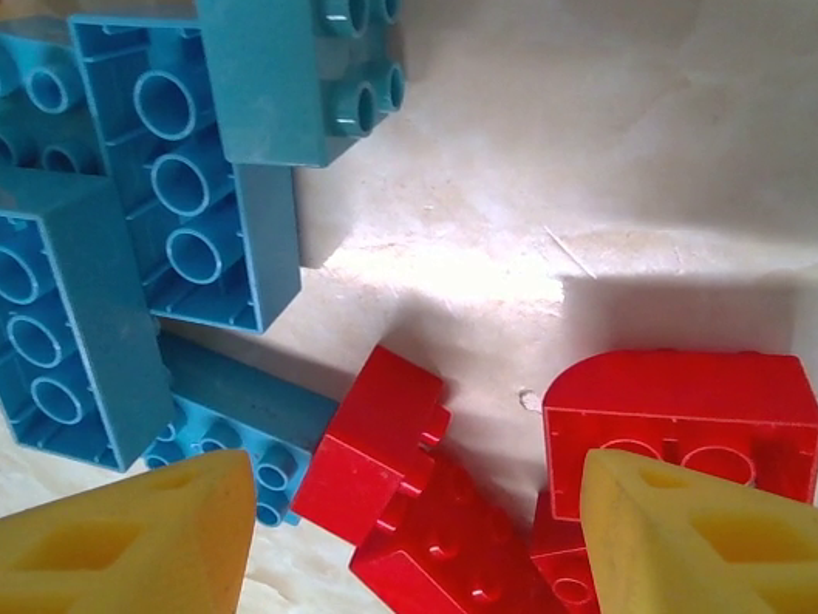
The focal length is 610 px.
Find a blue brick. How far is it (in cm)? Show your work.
Pixel: (214, 226)
Edge pixels: (151, 15), (248, 330)
Size in pixels = √((248 − 151)² + (330 − 15)²) = 330 px
Real size ≈ 6.4 cm
Distance from the camera = focal length × real size / size in pixels = 610 × 6.4 / 330 = 11.8 cm
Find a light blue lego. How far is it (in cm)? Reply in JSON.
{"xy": [31, 243], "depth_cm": 11.5}
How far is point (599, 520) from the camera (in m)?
0.086
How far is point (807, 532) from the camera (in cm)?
6.6
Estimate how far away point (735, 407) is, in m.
0.108
